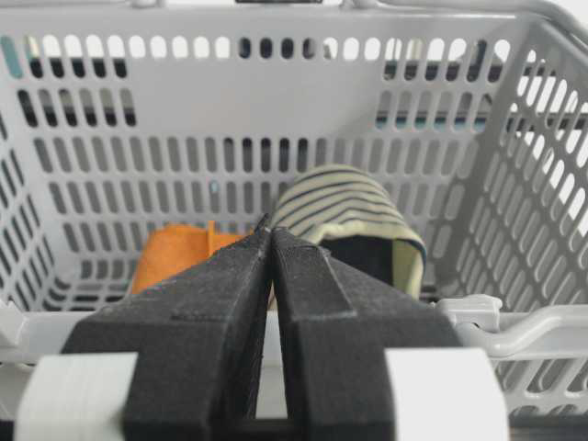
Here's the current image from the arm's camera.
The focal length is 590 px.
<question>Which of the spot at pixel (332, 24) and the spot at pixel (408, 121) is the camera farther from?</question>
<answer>The spot at pixel (408, 121) is the farther one.</answer>
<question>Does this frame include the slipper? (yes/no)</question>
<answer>yes</answer>
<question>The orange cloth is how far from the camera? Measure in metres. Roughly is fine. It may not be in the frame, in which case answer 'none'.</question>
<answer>Maybe 0.41 metres.</answer>
